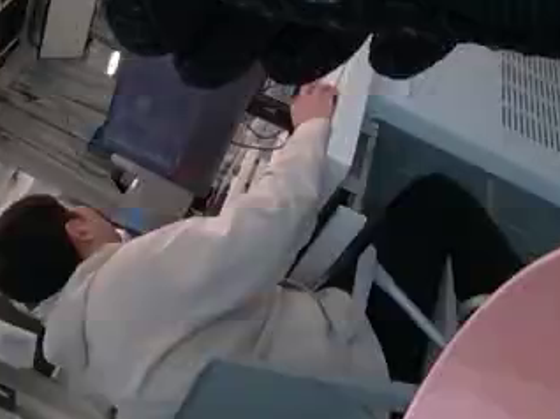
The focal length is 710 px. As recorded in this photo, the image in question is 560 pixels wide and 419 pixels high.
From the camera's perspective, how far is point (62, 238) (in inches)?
49.46

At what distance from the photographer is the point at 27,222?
1250 millimetres

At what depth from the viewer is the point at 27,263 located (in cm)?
123.8

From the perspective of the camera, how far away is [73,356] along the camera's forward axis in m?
1.185

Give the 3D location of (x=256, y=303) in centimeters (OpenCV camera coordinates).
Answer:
(-4.1, 15.1, 116.3)

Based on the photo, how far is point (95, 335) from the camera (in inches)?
44.78

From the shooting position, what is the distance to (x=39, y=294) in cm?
126.2

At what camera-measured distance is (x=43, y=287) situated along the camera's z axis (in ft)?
4.115

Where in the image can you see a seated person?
(180,293)

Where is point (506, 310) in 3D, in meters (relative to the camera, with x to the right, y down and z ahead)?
(0.078, 0.034, 0.257)

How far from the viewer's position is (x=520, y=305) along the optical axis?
0.252 meters
